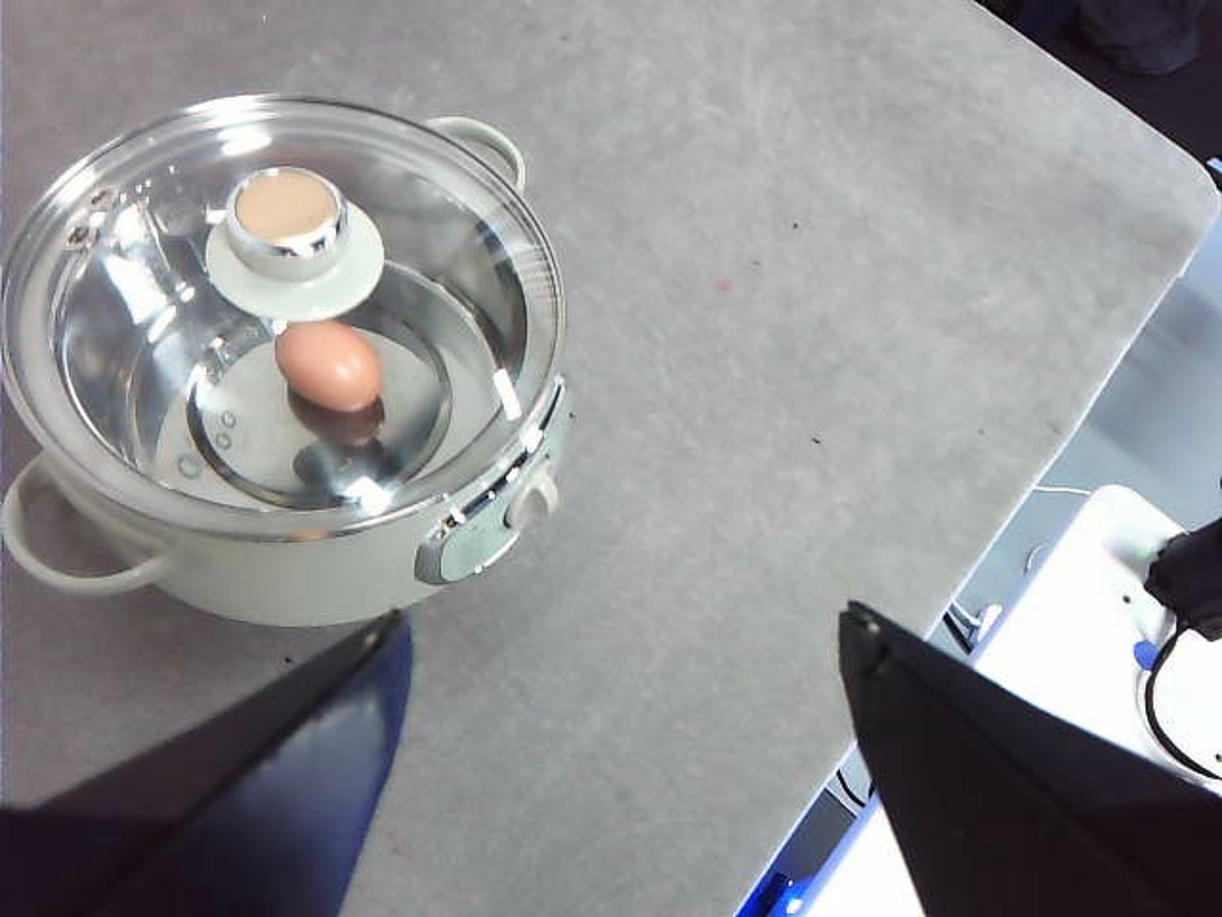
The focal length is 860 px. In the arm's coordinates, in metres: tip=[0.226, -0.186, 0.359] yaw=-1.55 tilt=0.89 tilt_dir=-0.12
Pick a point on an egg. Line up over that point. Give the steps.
Egg: at (329, 363)
Going straight down, the gripper lands at: (516, 859)
Error right in the image ≈ -0.111 m
Error up in the image ≈ 0.217 m
Image right, in the arm's axes = (cos(yaw), sin(yaw)) = (cos(-1.55), sin(-1.55)) = (0.021, -1.000)
Image up, in the arm's axes = (-sin(yaw), cos(yaw)) = (1.000, 0.021)
Move = error right * image right + error up * image up = -0.111 * (0.021, -1.000) + 0.217 * (1.000, 0.021) = (0.215, 0.116) m
Target = tip + move = (0.226, -0.186) + (0.215, 0.116) = (0.441, -0.070) m
Distance to move = sqrt(0.215^2 + 0.116^2) = 0.244 m
Lined up before the move (within 0.02 m)? 0.244 >= 0.02, so no
